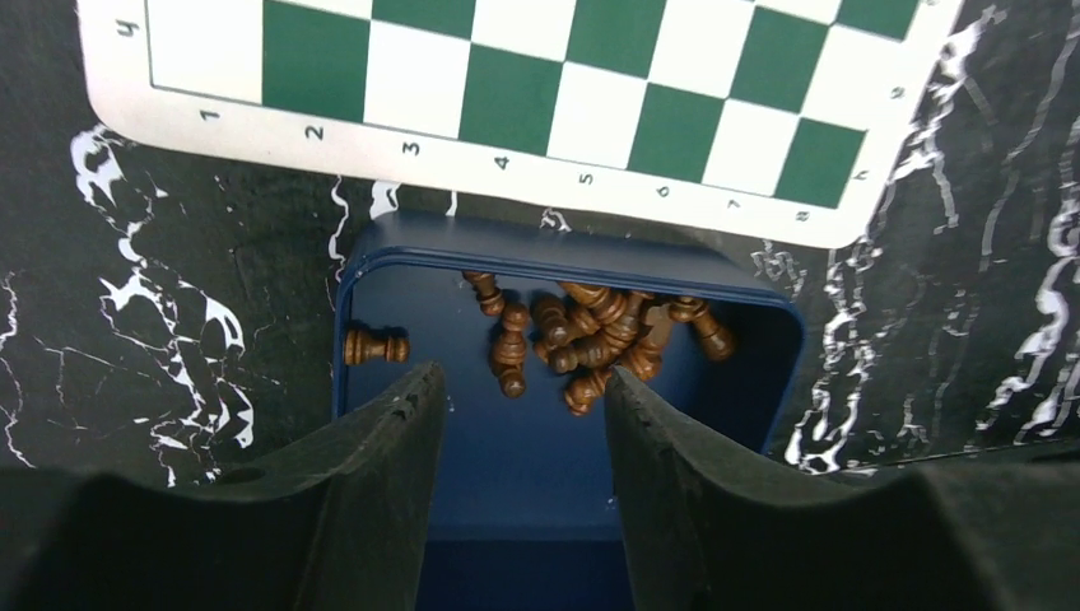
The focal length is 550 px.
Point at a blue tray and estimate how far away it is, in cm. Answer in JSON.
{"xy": [522, 509], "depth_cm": 30.9}
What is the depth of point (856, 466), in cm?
34.6
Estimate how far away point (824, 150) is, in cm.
25.2
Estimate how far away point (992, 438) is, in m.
0.36
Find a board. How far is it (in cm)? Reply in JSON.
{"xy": [699, 113], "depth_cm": 23.5}
